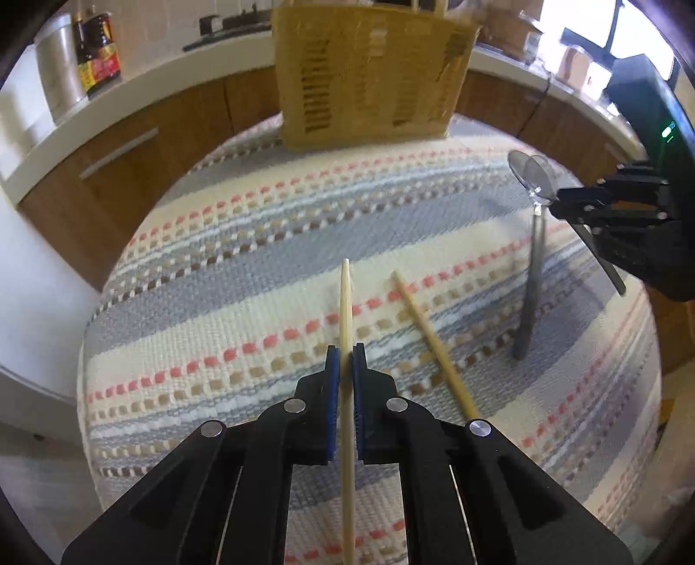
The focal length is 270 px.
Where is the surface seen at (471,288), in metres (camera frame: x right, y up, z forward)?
(0.084, 0.000, 0.166)

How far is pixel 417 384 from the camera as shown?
0.136 metres

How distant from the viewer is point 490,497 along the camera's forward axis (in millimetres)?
41

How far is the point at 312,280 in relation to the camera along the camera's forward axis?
16.5cm

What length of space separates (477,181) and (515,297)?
0.125 metres

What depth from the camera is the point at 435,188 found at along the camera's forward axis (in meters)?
0.212

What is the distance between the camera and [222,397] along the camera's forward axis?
128 millimetres

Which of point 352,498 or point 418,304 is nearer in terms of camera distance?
point 352,498

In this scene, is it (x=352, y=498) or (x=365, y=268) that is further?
(x=365, y=268)

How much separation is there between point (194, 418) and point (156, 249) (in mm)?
134

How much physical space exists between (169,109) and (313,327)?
349 mm

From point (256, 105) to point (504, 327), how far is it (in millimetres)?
408

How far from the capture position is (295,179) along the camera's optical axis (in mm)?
210

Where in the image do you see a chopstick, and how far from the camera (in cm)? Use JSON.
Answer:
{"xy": [346, 304], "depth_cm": 14.9}

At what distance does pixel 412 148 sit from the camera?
24.2 centimetres

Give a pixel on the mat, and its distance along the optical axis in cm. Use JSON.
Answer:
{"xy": [260, 243], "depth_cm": 17.7}

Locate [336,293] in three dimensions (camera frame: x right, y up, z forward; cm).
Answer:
(-0.6, -0.3, 16.1)

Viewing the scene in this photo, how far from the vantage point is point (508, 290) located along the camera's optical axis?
167mm

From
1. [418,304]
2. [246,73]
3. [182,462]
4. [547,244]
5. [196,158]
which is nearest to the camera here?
[182,462]

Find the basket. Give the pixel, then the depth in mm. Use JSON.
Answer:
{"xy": [369, 73], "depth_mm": 172}
